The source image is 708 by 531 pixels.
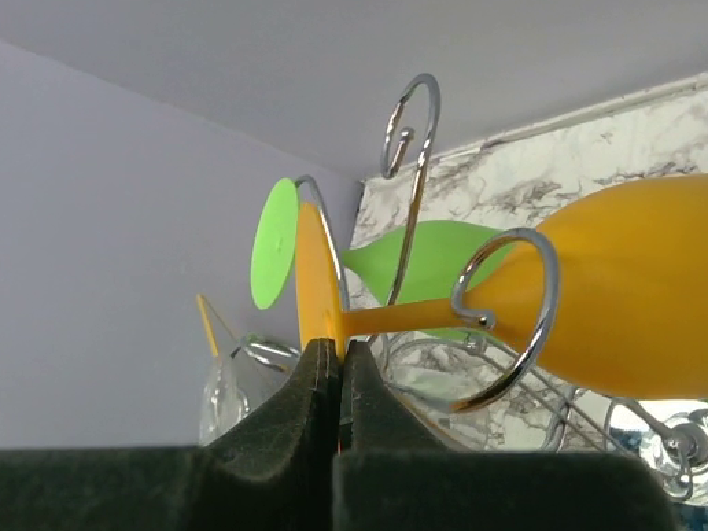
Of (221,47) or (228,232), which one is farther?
(228,232)

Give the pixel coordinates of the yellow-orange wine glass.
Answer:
[690,276]

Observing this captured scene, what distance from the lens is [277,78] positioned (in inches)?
27.90

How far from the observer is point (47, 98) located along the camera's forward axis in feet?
2.543

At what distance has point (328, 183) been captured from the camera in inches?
39.55

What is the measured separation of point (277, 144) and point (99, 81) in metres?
0.287

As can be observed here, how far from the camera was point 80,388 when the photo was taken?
2.571ft

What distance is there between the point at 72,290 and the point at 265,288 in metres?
0.596

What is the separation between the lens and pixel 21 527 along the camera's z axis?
0.101ft

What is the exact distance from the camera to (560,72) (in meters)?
0.551

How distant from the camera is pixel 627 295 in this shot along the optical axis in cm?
15.1

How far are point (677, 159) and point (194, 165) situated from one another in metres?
0.685

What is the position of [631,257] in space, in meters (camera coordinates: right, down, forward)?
(0.080, -0.002, 0.153)

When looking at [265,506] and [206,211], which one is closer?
[265,506]

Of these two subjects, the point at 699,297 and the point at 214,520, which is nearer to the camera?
the point at 214,520

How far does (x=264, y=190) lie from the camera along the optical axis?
3.090 ft

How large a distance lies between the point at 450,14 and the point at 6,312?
68.5 centimetres

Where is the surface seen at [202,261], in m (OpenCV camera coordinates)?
(-0.247, -0.006, 0.882)
